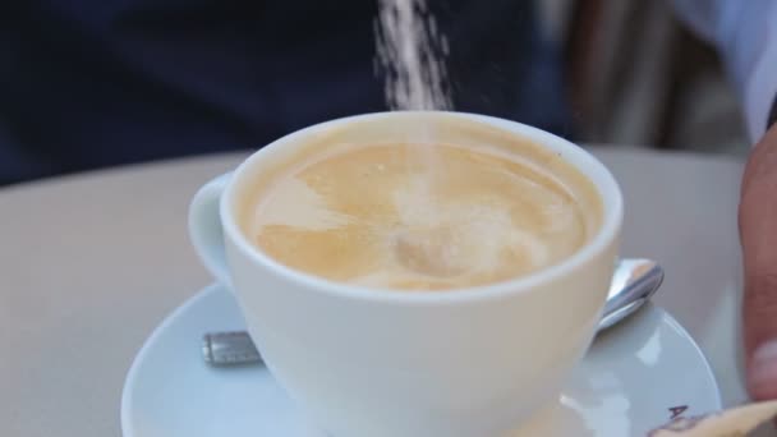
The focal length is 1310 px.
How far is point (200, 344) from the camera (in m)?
0.364
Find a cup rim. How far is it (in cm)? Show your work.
Pixel: (449, 295)
Edge pixels: (223, 226), (621, 211)
Size in the image = √((621 − 223)² + (226 − 211)²) = 398 px
Real size ≈ 9.6 cm
Distance from the camera = focal length × real size / size in the image = 1310 × 9.6 / 398 = 31.6 cm
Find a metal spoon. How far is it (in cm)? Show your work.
Pixel: (616, 308)
Edge pixels: (202, 350), (658, 285)
Size in the image = √((658 − 202)² + (350 − 285)²) = 461 px
Real size ≈ 13.1 cm
Distance from the camera = focal length × real size / size in the image = 1310 × 13.1 / 461 = 37.2 cm
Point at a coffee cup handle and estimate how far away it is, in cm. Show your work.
Pixel: (210, 228)
Edge pixels: (207, 183), (219, 281)
Size in the image = √((219 − 207)² + (281 − 183)²) = 99 px
Real size ≈ 2.7 cm
Distance from the camera = focal length × real size / size in the image = 1310 × 2.7 / 99 = 35.7 cm
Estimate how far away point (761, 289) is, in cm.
34.8
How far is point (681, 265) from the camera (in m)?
0.429
